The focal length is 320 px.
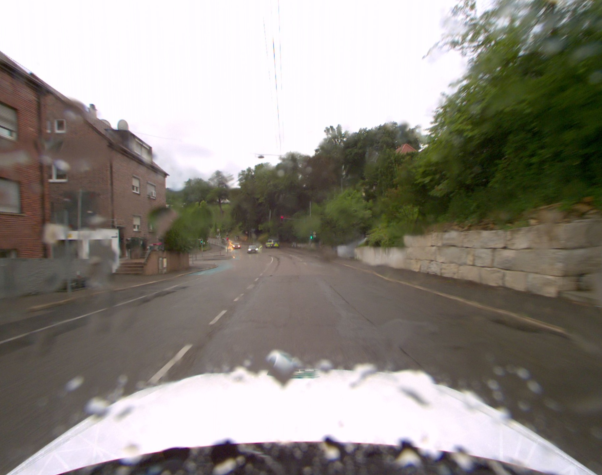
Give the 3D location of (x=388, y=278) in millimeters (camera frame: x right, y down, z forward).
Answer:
(4179, 1987, 15409)

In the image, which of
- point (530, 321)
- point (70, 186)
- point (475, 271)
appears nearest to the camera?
point (530, 321)

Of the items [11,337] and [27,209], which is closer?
[11,337]

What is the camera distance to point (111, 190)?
65.5 ft

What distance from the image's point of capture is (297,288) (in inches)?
469

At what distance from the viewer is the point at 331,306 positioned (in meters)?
8.19

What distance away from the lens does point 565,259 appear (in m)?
8.55

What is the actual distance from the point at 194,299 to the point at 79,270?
6.26m

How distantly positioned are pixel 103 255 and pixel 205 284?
28.1 ft

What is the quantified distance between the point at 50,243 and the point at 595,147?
20712mm

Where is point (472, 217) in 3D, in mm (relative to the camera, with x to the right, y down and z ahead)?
(7655, -849, 14606)

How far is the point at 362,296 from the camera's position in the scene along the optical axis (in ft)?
33.2

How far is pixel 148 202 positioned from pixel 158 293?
1696 cm

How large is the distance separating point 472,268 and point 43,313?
14.2 metres

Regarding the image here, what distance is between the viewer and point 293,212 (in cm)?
7989

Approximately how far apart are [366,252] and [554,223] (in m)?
20.5

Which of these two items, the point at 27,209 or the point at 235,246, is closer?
the point at 27,209

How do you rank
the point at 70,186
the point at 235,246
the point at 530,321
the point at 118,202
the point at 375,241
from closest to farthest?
the point at 530,321
the point at 70,186
the point at 118,202
the point at 375,241
the point at 235,246

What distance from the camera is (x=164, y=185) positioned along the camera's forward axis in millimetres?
29877

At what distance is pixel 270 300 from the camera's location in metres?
9.44

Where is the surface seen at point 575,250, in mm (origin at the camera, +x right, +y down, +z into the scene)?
(7137, 356, 8577)

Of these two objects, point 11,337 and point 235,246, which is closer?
point 11,337

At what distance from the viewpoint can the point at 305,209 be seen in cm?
7597
